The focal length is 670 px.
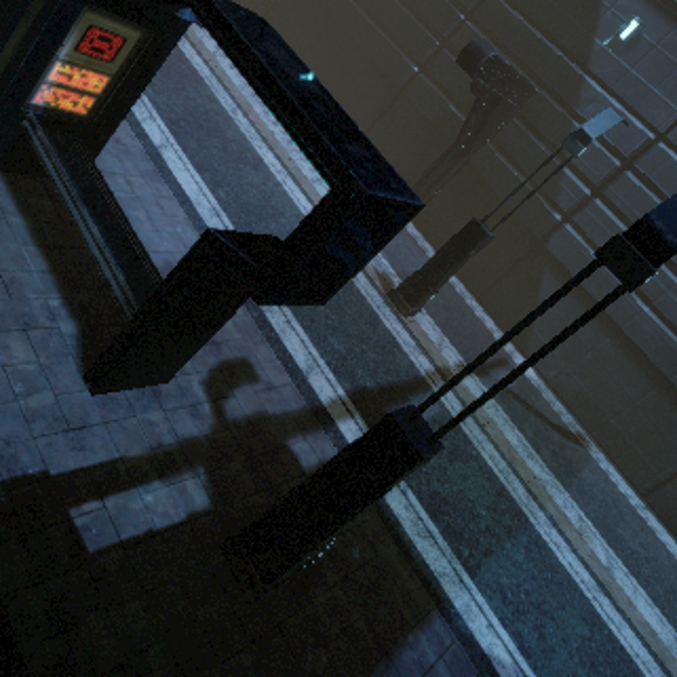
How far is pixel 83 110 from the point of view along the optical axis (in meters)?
8.35

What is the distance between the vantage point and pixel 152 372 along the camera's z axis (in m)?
7.58

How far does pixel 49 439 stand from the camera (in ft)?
21.3

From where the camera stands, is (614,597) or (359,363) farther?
(614,597)

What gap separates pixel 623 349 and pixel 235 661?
13200 mm

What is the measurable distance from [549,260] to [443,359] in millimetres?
5192

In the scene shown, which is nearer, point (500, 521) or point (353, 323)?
point (500, 521)

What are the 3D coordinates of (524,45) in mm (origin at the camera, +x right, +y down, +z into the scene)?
(4865, -7768, 17102)

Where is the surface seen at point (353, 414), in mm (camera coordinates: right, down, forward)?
(190, 1066, 10564)

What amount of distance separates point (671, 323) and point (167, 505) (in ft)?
43.3

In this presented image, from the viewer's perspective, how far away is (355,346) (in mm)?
12010

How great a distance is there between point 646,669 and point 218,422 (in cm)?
821

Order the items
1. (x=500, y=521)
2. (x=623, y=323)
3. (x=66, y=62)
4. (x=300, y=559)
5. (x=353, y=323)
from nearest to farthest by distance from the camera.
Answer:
(x=300, y=559)
(x=66, y=62)
(x=500, y=521)
(x=353, y=323)
(x=623, y=323)

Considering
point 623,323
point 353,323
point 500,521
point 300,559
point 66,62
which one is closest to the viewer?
point 300,559

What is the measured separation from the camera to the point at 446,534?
10252 mm

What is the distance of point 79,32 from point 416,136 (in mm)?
13151

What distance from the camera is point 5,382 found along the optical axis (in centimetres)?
651

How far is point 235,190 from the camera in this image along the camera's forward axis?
12724mm

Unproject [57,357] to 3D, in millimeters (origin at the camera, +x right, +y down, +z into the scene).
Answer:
(-3017, 166, 7161)

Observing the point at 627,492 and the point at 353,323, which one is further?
the point at 627,492

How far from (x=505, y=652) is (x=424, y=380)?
4.84 m

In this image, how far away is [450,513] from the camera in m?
10.7

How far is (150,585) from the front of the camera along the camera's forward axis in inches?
251
